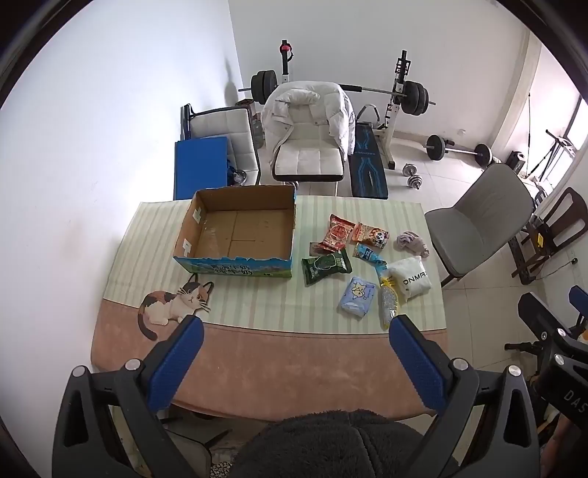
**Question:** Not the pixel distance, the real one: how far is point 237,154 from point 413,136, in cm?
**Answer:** 197.4 cm

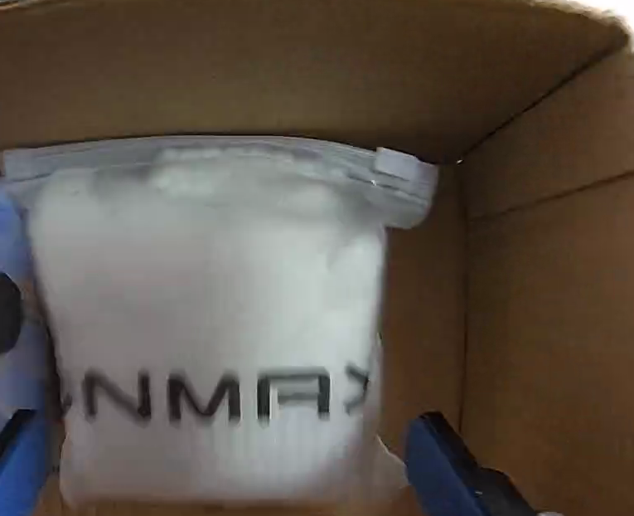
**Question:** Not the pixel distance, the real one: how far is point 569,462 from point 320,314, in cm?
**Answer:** 7.3 cm

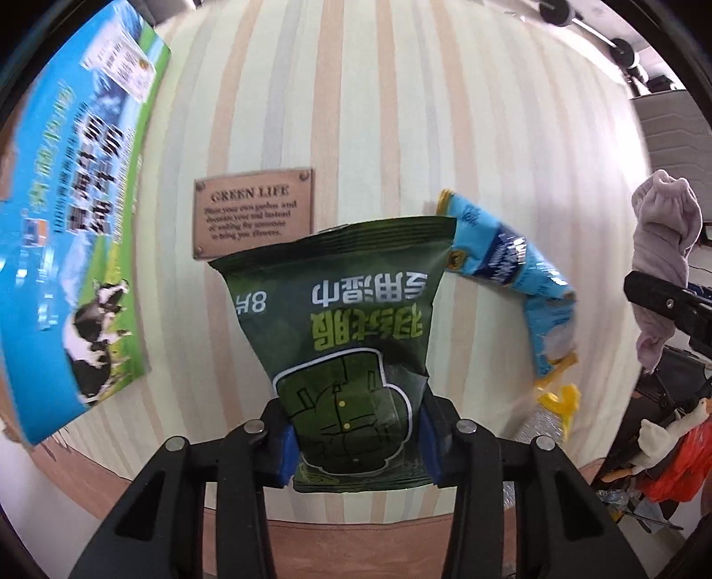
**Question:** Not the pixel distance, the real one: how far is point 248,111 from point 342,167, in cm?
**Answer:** 6.3 cm

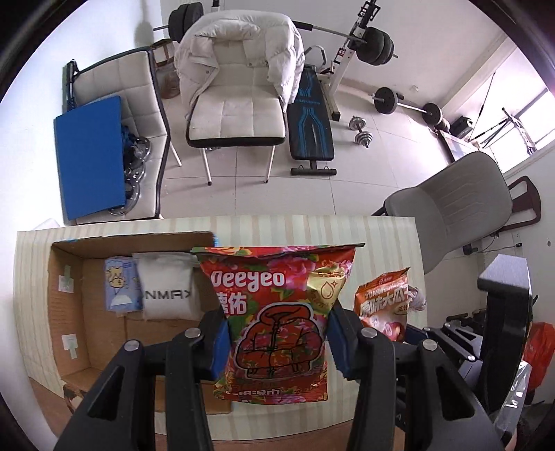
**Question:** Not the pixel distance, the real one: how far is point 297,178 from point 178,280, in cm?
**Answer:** 104.8 cm

